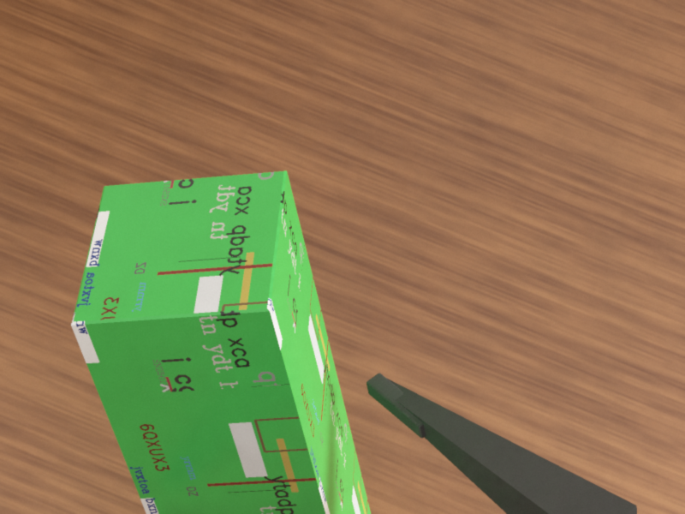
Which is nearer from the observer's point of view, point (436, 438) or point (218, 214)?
point (218, 214)

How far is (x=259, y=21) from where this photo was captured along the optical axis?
0.883 meters

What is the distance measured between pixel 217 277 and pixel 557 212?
1.126 feet

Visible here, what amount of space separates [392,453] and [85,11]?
0.283 meters

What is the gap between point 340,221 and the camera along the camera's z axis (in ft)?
2.808

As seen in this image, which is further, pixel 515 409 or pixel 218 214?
pixel 515 409

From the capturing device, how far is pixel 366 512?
0.723 m

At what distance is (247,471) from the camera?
60.6cm

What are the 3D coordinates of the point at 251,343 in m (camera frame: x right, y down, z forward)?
(-0.031, 0.029, 0.557)

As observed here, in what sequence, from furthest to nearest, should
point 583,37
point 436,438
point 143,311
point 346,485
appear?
point 583,37 > point 346,485 > point 436,438 > point 143,311

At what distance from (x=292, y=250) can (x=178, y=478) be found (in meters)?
0.095

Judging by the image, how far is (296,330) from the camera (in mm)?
590

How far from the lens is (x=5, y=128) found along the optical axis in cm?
85.8

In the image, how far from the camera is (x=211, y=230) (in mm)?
577

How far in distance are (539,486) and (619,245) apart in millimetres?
296

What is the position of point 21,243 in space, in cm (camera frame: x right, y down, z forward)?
(-16.2, -0.7, 84.1)

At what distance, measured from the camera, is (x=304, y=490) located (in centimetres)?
61.2

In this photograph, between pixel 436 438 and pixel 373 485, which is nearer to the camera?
pixel 436 438

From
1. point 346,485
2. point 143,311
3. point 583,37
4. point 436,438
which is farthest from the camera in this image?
point 583,37

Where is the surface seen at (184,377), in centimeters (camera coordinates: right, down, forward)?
(-5.4, 4.1, 57.1)

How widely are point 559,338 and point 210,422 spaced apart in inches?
11.94

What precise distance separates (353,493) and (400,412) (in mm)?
68

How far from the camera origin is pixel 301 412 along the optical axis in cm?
58.8
